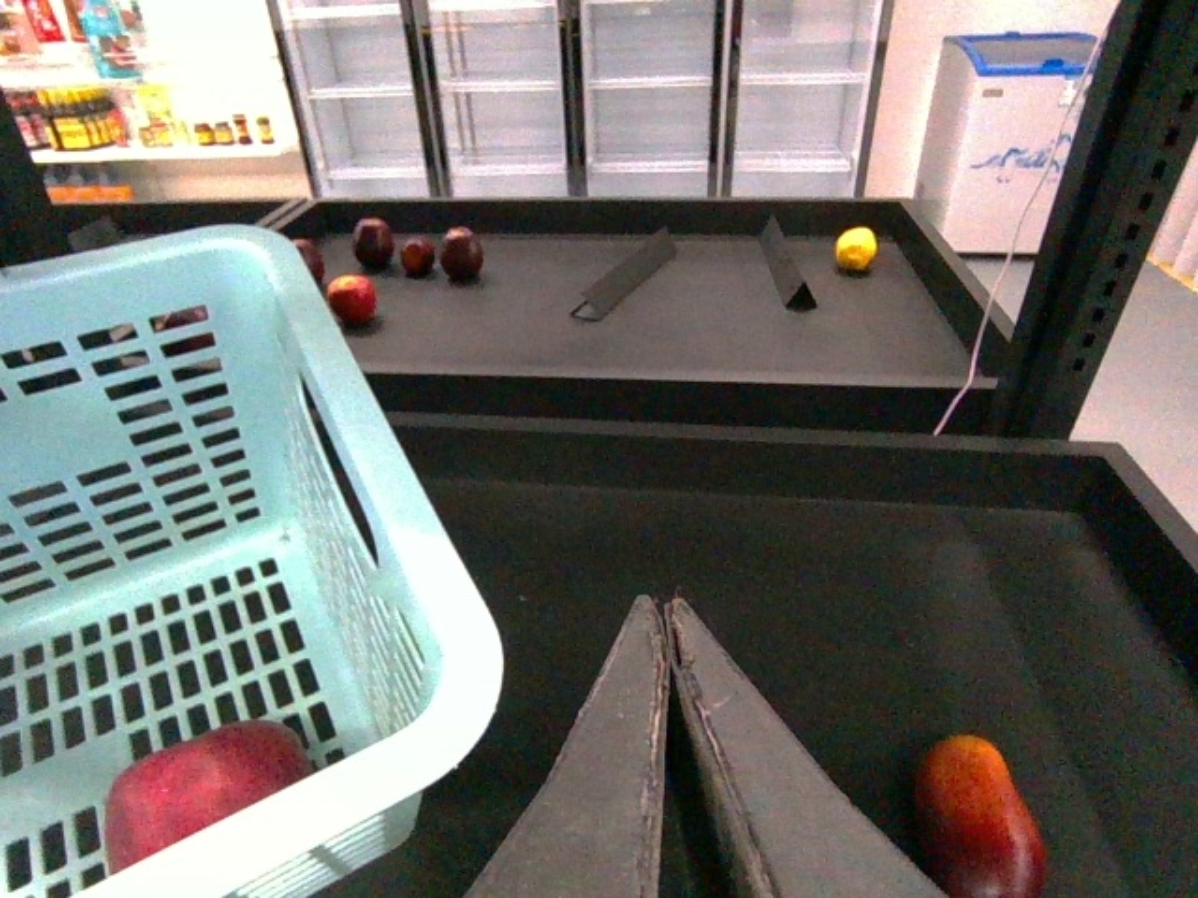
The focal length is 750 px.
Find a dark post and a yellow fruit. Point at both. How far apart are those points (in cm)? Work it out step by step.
Dark post: at (1105, 208), depth ~ 62.6 cm
Yellow fruit: at (856, 249), depth ~ 125.8 cm
Offset in the image plane ~ 14.1 cm
Depth offset = 125.8 - 62.6 = 63.2 cm
Straight-line distance = sqrt(offset in the image plane**2 + depth offset**2) = sqrt(14.1**2 + 63.2**2) = 64.8 cm
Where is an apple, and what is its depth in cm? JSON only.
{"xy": [197, 788], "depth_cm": 30.3}
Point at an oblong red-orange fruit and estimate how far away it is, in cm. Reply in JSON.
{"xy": [978, 814], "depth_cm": 44.7}
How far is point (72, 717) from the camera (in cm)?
38.7
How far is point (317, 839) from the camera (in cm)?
17.5
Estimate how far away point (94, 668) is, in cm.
40.7
